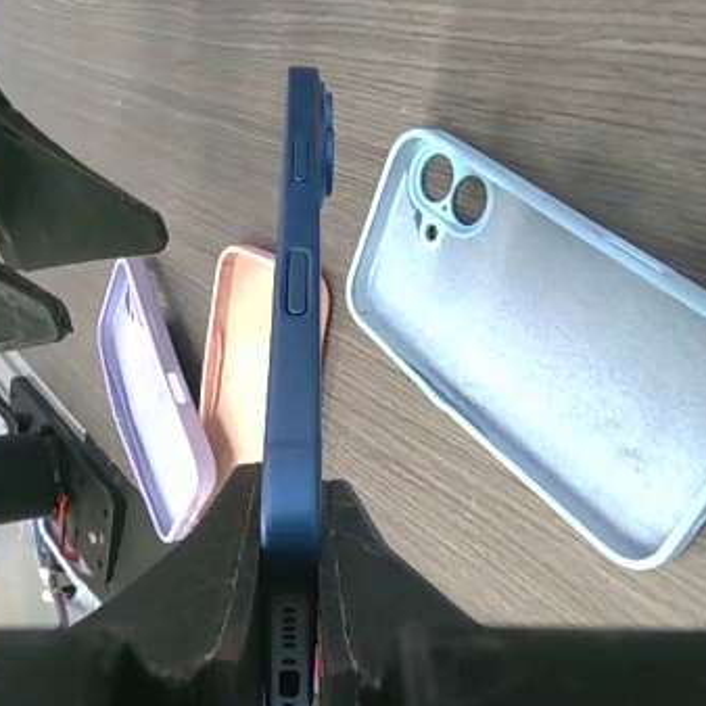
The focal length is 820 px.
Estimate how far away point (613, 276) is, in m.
0.231
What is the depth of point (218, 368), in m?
0.398
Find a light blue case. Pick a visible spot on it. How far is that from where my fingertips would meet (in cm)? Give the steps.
Where the fingertips would meet: pixel (292, 491), depth ≈ 14.9 cm
Light blue case: pixel (627, 393), depth ≈ 23.1 cm
Ahead = object depth - fingertip depth = 23.1 - 14.9 = 8.2 cm
Right of the fingertips ≈ 9.3 cm
Down from the fingertips ≈ -1.8 cm
Total distance = √(ahead² + right² + down²) = √(8.2² + 9.3² + (-1.8)²) = 12.5 cm
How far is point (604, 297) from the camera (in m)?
0.234
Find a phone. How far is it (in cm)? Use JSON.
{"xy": [293, 429], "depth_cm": 11.1}
